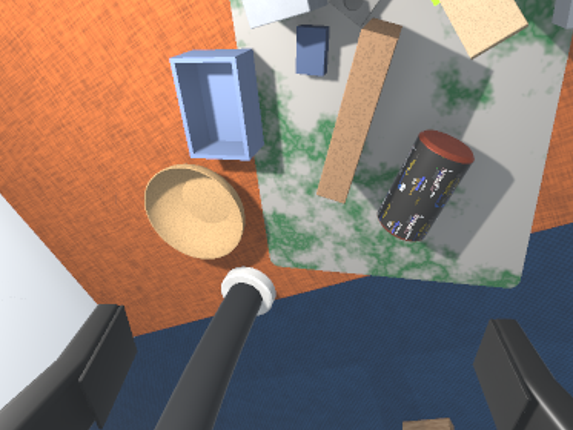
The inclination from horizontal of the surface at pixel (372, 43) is 0 degrees.
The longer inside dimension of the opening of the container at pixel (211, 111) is 11.2 cm.
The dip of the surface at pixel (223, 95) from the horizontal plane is 0 degrees.
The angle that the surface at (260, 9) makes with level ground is 0 degrees.
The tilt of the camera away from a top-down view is 36 degrees.
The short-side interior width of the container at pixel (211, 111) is 7.0 cm.
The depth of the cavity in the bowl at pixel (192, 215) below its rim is 4.4 cm.
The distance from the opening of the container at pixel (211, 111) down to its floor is 4.8 cm.
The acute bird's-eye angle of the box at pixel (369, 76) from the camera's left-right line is 79 degrees.
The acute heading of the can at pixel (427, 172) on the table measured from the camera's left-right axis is 73 degrees.
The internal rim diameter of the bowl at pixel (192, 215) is 14.9 cm.
